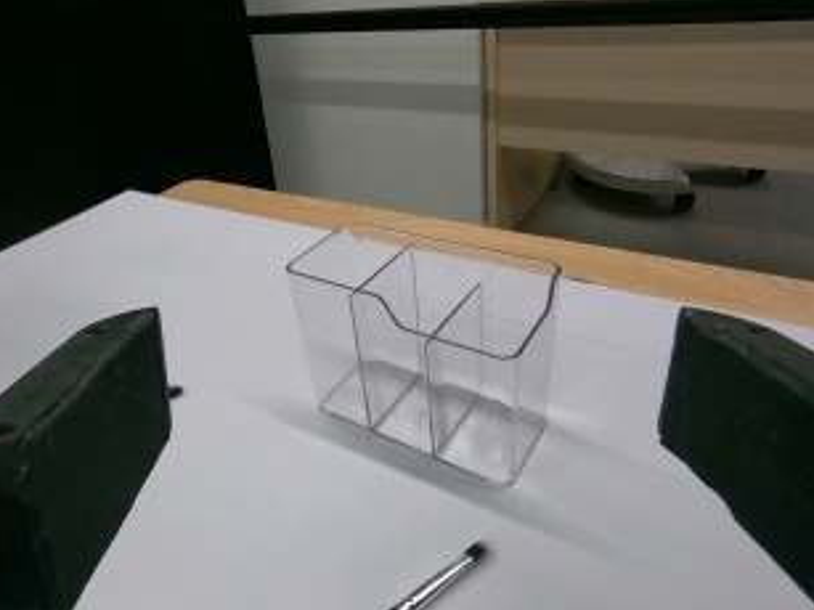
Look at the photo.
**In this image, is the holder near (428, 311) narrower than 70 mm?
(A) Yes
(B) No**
(B)

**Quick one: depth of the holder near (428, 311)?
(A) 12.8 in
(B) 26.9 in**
(A)

